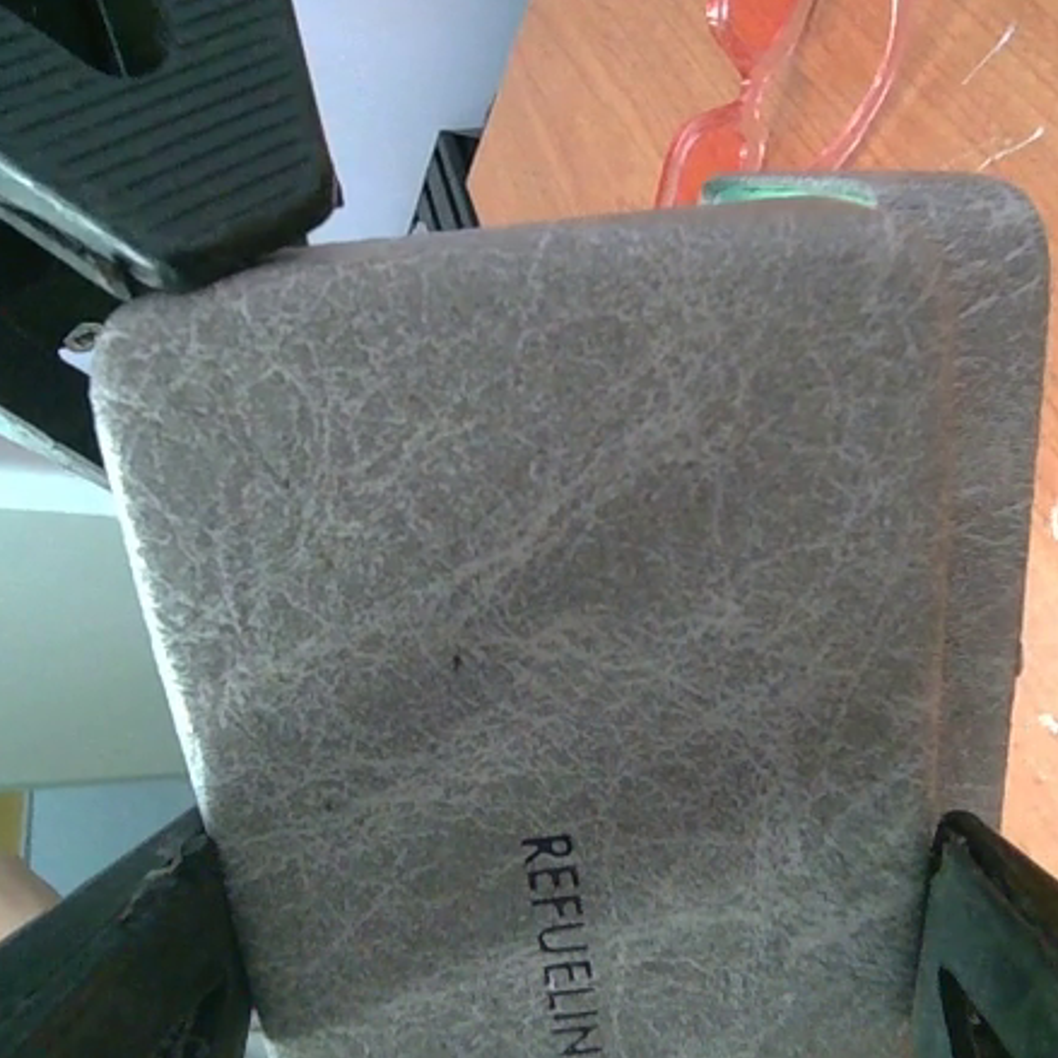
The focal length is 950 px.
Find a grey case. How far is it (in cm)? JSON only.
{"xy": [579, 557], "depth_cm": 7.4}
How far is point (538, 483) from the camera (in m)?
0.07
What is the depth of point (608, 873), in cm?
8.3
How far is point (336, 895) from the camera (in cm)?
8.2
